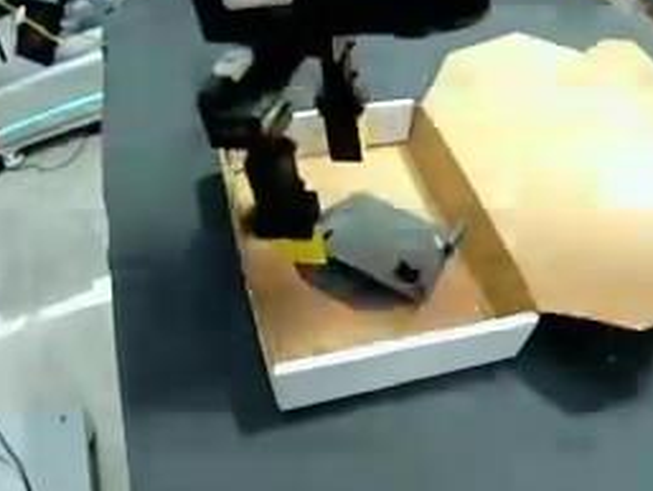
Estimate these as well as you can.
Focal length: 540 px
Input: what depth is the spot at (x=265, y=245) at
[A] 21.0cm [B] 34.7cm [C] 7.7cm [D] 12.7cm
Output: B
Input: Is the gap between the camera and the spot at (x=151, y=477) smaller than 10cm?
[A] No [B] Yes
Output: A
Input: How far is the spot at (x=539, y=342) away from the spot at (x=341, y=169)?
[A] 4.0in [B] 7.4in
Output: B
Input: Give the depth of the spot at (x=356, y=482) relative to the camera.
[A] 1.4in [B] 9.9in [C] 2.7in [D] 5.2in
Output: B
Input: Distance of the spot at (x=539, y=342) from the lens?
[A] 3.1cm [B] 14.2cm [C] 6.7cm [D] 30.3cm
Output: D
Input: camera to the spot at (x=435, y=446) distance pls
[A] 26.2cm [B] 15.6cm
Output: A
